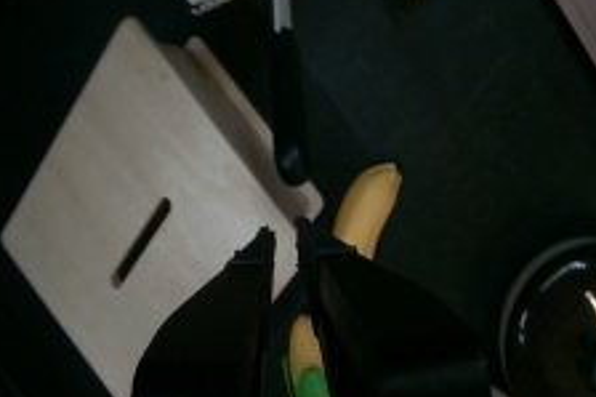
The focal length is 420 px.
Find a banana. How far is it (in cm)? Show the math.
Position in the image: (368, 206)
Endpoints: (346, 197), (388, 214)
Apparent span = √((388 − 346)² + (214 − 197)²) = 45 px
True span ≈ 3.2 cm
Depth = focal length × true span ÷ apparent span = 420 × 3.2 ÷ 45 = 29.9 cm
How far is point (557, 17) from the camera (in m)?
0.291
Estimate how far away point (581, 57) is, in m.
0.291
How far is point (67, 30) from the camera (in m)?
0.373
